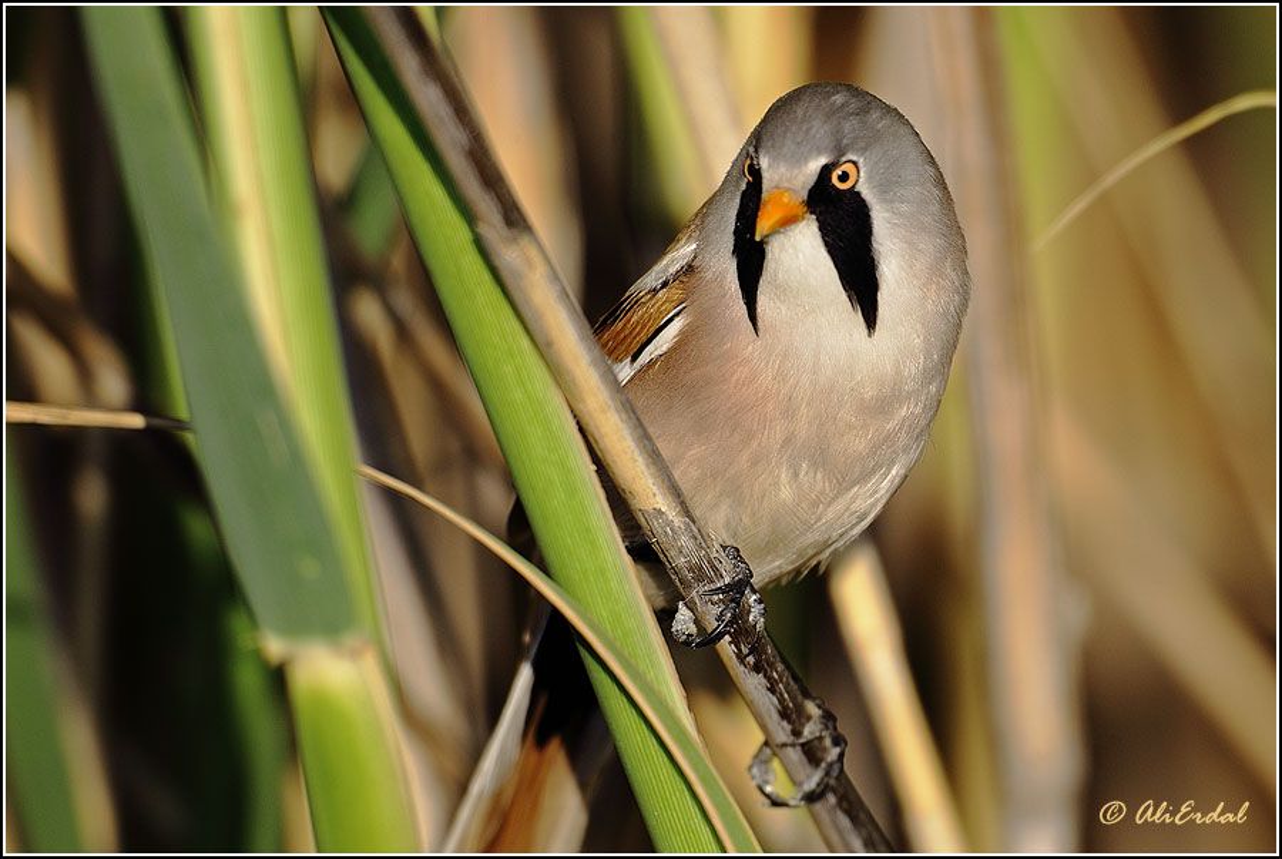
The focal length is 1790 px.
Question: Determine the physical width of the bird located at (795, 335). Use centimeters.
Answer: 4.2 cm.

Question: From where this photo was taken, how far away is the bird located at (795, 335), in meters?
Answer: 0.228 m.

